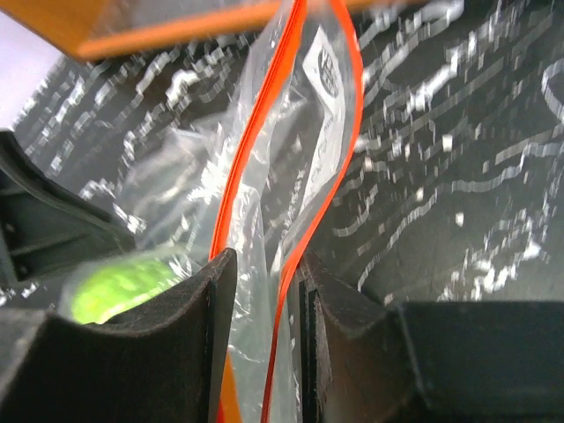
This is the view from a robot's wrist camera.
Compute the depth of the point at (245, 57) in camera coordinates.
About 310 mm from the camera.

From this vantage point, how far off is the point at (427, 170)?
About 210 mm.

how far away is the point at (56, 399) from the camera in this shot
36 mm or so.

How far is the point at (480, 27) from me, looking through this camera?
The camera is 218 mm from the point at (480, 27).

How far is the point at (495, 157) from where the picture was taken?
194 mm or so.

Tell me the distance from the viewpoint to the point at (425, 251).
Maybe 198 mm.

